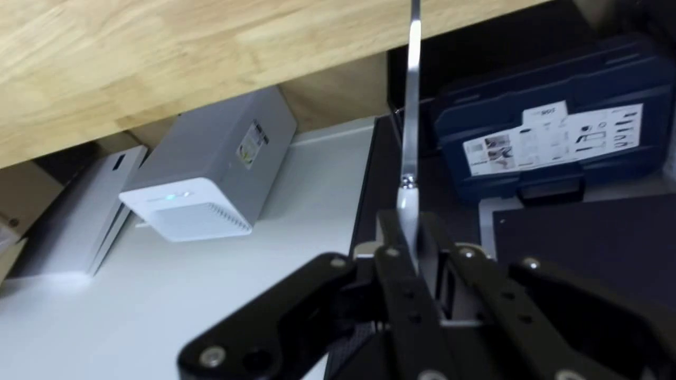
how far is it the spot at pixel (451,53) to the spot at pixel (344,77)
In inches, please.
Approximately 19.9in
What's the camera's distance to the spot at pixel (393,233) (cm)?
Approximately 14.5cm
